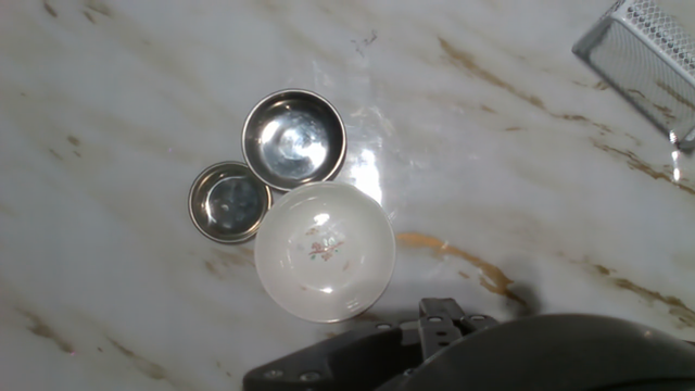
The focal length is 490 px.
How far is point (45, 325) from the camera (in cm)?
36.8
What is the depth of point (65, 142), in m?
0.380
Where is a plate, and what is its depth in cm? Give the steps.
Location: (324, 238)
Endpoints: (255, 252), (394, 252)
Apparent size = 394 - 255 = 139 px
Actual size ≈ 10.3 cm
Depth = focal length * actual size / apparent size = 490 * 10.3 / 139 = 36.3 cm
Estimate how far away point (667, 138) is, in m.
0.380
